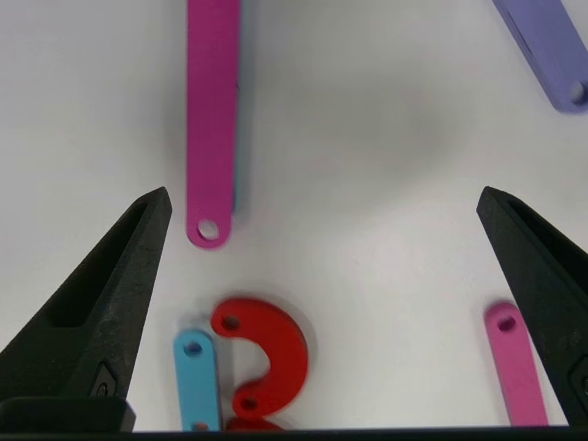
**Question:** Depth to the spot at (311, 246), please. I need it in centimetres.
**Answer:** ~19.3 centimetres.

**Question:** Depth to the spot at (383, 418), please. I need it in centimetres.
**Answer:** ~22.2 centimetres.

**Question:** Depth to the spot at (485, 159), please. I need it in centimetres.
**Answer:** ~17.8 centimetres.

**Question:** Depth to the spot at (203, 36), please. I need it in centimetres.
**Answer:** ~15.1 centimetres.

